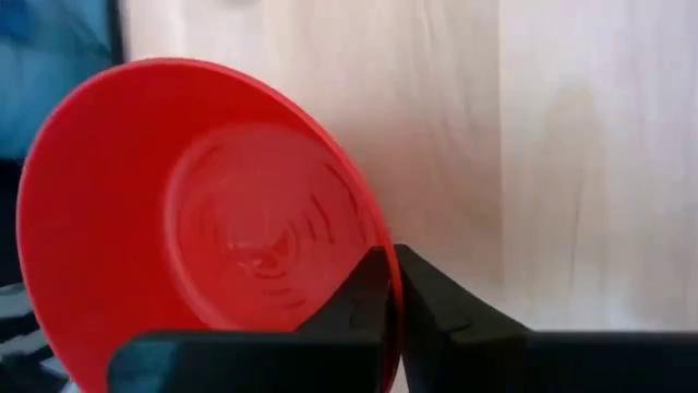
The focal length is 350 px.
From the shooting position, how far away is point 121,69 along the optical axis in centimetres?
9.7

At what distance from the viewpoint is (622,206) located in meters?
0.102

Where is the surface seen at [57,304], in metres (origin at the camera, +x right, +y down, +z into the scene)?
(-0.100, 0.036, 0.119)

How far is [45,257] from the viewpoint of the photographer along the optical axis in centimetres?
11.7

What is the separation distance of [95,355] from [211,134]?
0.087 metres

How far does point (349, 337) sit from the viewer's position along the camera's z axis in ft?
0.113

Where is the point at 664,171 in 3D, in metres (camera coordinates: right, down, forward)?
(0.087, -0.007, 0.096)

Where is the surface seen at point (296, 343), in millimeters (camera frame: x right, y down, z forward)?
(-5, 14, 34)

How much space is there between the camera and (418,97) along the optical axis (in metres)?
0.125

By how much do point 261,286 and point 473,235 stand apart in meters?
0.083

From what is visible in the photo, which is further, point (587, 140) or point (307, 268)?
point (307, 268)

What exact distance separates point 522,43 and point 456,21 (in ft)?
0.074

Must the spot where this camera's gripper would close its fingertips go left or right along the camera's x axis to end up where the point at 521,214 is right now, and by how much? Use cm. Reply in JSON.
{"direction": "right", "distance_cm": 4.5}

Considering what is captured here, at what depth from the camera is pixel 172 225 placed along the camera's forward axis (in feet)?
0.465

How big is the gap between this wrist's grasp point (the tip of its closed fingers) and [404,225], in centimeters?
2.8

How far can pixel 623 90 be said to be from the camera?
0.323 ft

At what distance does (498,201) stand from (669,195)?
4.4cm

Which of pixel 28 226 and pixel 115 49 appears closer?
pixel 28 226

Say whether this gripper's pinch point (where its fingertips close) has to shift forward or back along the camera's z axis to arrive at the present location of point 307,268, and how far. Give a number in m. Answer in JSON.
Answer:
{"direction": "forward", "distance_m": 0.025}

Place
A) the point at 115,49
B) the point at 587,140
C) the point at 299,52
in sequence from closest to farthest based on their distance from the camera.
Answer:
the point at 587,140, the point at 299,52, the point at 115,49

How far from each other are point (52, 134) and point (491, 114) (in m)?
0.135

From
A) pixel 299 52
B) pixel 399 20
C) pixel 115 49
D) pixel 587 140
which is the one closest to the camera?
pixel 587 140

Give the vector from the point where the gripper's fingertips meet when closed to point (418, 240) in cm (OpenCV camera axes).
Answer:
(1.5, -0.3, 2.3)

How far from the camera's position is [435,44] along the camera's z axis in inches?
4.73

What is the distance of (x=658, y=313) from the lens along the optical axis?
0.101 m

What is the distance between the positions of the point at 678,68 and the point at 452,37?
62 millimetres

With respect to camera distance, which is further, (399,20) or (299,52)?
(299,52)
